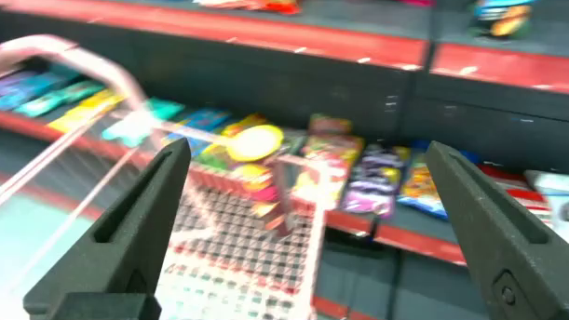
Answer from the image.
depth to the point at (215, 17) (inches): 20.2
estimated depth of the point at (511, 13) (inches): 15.1
shallower of the point at (476, 87) and the point at (196, 86): point at (476, 87)
the point at (445, 31) vs the point at (429, 298) nearer camera: point at (445, 31)
